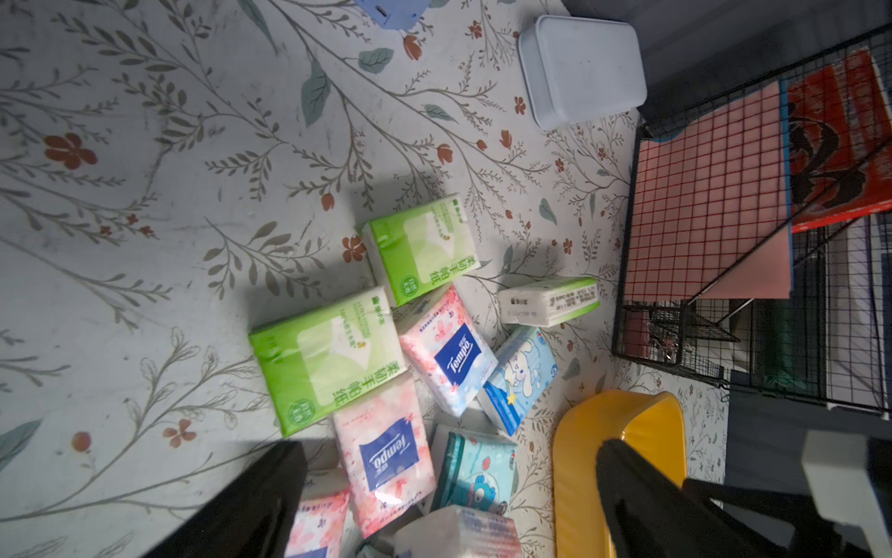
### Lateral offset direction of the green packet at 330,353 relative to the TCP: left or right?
left

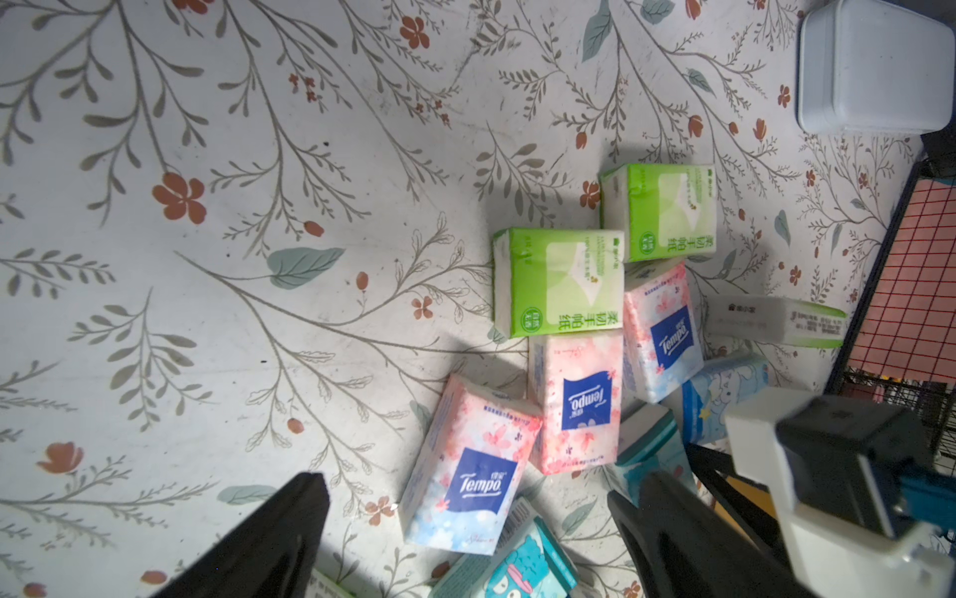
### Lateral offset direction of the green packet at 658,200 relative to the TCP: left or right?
right

